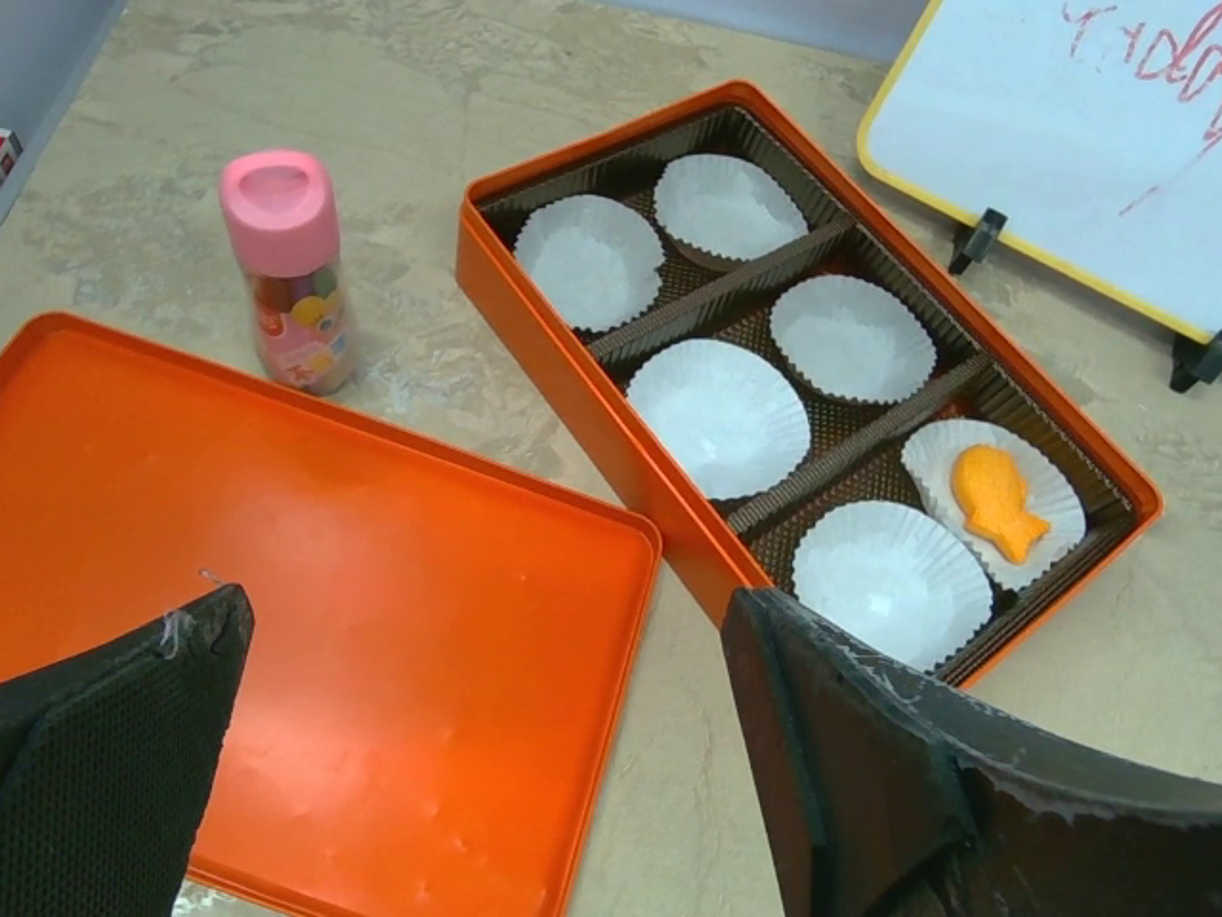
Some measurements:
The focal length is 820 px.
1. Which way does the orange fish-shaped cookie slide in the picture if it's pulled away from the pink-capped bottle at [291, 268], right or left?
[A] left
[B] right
[B] right
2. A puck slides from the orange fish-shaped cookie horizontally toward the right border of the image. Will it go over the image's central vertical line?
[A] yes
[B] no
[B] no
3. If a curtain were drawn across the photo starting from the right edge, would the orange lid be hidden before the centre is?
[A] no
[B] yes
[A] no
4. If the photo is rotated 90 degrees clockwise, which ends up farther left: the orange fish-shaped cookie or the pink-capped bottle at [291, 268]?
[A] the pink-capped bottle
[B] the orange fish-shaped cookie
[B] the orange fish-shaped cookie
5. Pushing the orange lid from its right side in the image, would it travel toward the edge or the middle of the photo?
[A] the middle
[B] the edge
[B] the edge
